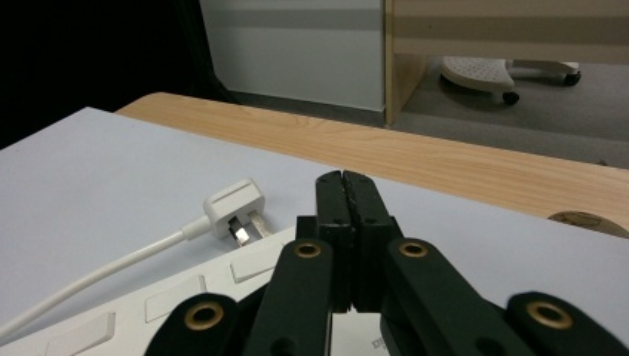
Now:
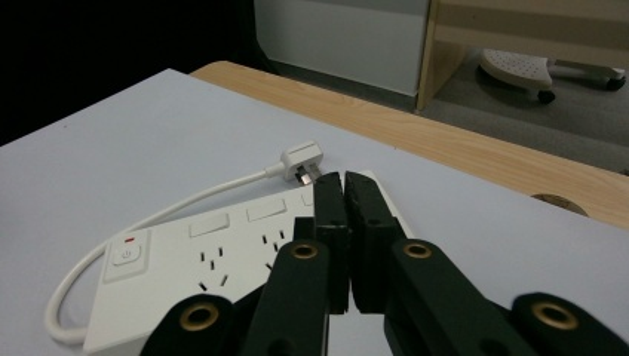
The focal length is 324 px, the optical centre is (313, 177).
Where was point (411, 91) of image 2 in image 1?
[378, 106]
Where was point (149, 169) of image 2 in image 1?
[30, 244]
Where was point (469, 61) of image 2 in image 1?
[431, 71]
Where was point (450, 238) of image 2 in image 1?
hidden
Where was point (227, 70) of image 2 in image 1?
[162, 102]
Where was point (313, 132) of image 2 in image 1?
[258, 166]
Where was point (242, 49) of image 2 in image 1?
[197, 82]
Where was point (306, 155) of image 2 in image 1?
[238, 201]
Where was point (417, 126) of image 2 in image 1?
[388, 142]
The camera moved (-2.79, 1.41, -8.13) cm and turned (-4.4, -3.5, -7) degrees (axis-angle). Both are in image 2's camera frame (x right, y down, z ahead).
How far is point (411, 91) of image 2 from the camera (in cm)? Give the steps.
Match in image 1: (378, 106)
Lens distortion: small
With the camera's turn undone = (378, 106) rotated by (4.4, 3.5, 7) degrees = (410, 88)
Shift in y = 88 - 91 = -3 px, too small to triangulate
Depth ≈ 144.1 cm
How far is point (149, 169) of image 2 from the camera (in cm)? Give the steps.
Match in image 1: (30, 244)
Lens distortion: small
With the camera's turn undone = (30, 244) rotated by (4.4, 3.5, 7) degrees = (61, 184)
Shift in x = 61 - 149 = -88 px
Pixels from centre = 61 - 313 = -252 px
Depth = (focal length · move right - pixels from centre · move ahead) / shift = (324 · (-2.79) - (-252) · (-8.13)) / (-88) = (-903.96 - 2048.76) / (-88) = -2952.72 / (-88) = 33.6 cm
